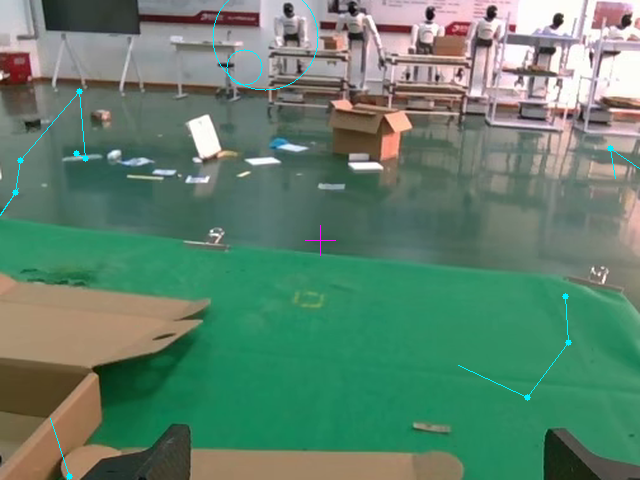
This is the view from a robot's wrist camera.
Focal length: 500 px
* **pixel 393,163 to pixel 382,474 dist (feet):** 12.8
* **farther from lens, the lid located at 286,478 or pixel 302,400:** pixel 302,400
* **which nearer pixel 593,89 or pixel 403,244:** pixel 403,244
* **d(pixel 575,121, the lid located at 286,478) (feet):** 19.6
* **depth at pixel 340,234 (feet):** 9.8
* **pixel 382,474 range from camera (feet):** 1.3
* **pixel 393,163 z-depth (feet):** 13.7
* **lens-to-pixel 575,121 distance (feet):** 17.7
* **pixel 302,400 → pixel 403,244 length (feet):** 8.0
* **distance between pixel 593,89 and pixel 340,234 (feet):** 12.6
